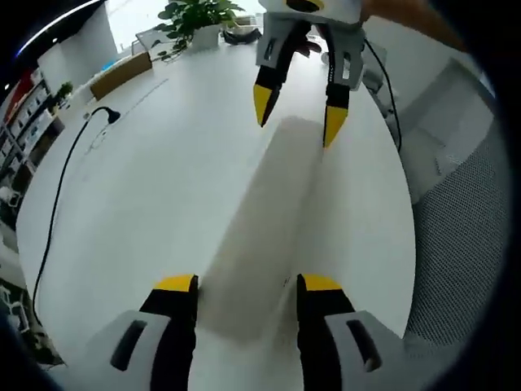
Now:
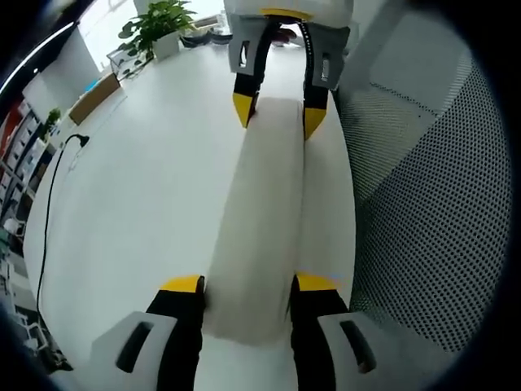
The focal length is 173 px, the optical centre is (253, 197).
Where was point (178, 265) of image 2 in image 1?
hidden
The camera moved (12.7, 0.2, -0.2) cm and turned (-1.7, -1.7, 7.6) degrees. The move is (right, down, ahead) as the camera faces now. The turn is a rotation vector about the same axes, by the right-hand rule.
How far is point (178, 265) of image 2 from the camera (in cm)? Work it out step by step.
In image 1: hidden, so can't triangulate
Estimated depth ≈ 13.4 cm
